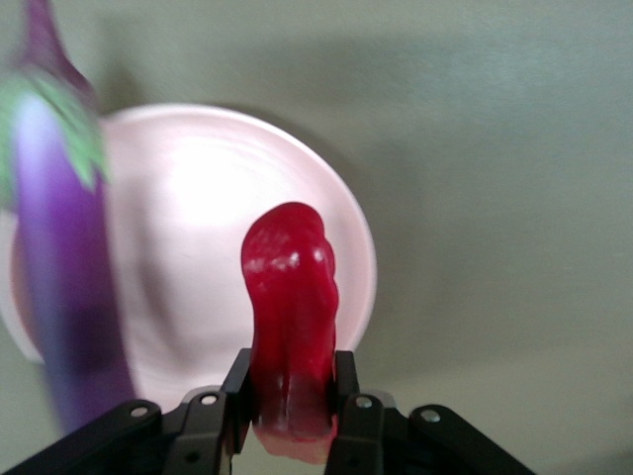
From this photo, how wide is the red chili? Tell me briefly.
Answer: My estimate is 2.7 cm.
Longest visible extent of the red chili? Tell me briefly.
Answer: 8.1 cm, roughly.
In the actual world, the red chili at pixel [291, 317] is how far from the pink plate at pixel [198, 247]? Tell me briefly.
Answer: Roughly 12.7 cm in a straight line.
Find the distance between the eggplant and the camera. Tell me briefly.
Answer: Close to 15.7 cm.
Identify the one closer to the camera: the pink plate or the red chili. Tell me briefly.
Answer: That's the red chili.
